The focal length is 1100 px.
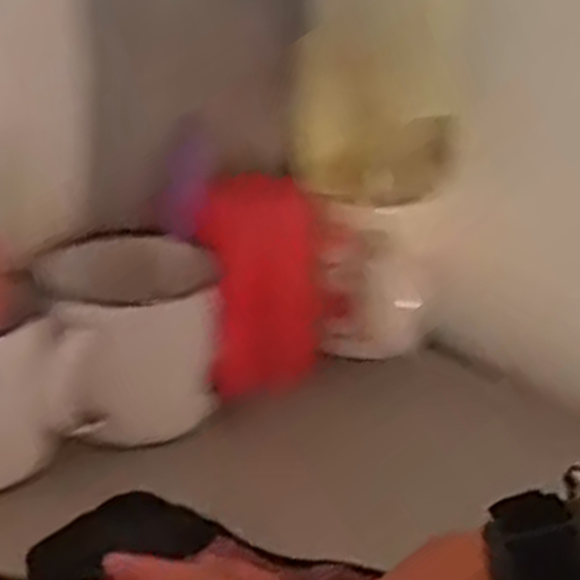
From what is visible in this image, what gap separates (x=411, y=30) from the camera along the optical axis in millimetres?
596

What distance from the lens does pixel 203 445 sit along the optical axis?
58.2 centimetres

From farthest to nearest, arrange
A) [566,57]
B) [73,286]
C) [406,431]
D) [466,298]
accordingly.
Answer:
[406,431]
[466,298]
[73,286]
[566,57]

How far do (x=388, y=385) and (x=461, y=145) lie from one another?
0.168 meters

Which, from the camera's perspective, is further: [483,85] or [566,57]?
[483,85]

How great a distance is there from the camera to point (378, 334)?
0.635 m

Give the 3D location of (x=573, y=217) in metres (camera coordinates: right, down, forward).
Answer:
(0.131, -0.034, 0.525)

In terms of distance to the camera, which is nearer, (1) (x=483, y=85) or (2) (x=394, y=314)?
(1) (x=483, y=85)

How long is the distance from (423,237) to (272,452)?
0.669 ft

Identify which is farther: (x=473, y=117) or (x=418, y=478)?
(x=418, y=478)

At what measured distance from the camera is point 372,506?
72.3 centimetres

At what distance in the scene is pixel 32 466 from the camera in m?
0.528

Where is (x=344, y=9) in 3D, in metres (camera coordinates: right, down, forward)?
(0.030, -0.157, 0.621)

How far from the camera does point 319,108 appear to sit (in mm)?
655

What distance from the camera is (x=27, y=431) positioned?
52.0 cm

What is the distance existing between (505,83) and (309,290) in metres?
0.162

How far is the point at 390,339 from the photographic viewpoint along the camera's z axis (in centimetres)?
63.5

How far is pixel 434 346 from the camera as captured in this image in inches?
25.82

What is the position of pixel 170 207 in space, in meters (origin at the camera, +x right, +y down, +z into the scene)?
(-0.065, -0.045, 0.596)

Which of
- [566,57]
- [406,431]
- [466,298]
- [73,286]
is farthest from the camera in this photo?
[406,431]

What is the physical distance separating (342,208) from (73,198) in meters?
0.147

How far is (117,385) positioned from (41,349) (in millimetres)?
47

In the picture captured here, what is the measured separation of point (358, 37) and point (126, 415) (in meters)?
0.247
